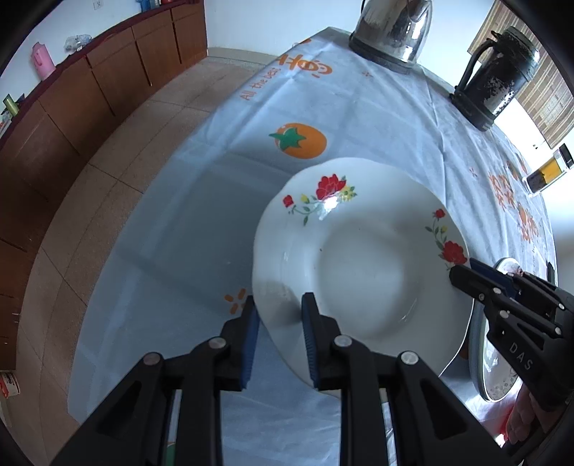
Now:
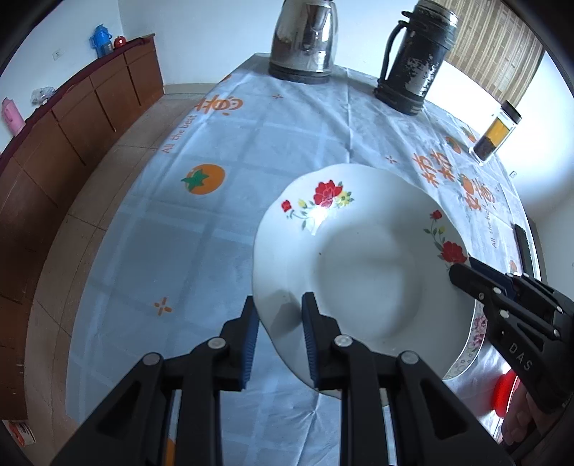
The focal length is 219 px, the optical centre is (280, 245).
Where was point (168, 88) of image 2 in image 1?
[212, 50]
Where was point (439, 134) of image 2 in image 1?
[502, 156]
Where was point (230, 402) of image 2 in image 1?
[311, 425]
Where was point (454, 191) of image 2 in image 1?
[515, 219]
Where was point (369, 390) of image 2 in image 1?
on the gripper
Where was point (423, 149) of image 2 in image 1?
[493, 169]
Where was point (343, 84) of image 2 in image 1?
[423, 80]
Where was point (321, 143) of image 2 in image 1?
[419, 137]
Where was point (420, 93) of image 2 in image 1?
[495, 113]
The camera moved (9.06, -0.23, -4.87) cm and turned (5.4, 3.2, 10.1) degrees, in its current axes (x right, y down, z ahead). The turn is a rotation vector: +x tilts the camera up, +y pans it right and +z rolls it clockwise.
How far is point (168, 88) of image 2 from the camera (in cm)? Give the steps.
Same point in image 1: (212, 50)
Lens distortion: too large to triangulate
Estimated depth ≈ 165.8 cm
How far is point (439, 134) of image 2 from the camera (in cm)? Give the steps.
Same point in image 1: (502, 156)
Lens distortion: too large to triangulate
Estimated depth ≈ 39.9 cm
